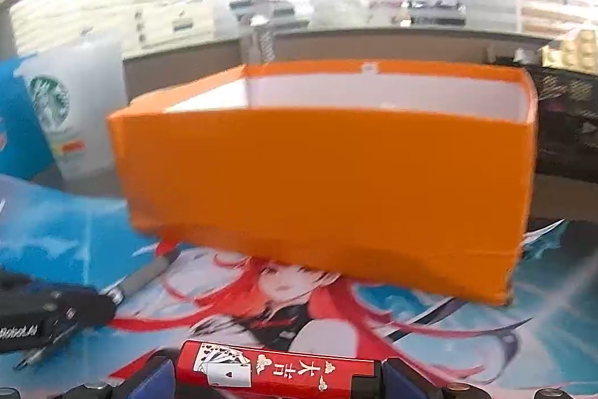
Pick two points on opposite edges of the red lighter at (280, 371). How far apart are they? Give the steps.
Real size ≈ 1.5 cm
Opposite edges: (278, 397), (283, 352)
Size in pixels = sqrt((283 - 278)^2 + (397 - 352)^2) = 45 px
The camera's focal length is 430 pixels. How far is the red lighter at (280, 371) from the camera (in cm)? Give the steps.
Distance from the camera = focal length * real size / size in pixels = 430 * 1.5 / 45 = 14.3 cm
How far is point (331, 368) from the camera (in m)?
0.138
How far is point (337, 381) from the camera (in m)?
0.134
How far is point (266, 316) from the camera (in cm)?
23.7
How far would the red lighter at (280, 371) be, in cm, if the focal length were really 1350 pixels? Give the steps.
Distance from the camera = focal length * real size / size in pixels = 1350 * 1.5 / 45 = 45.0 cm
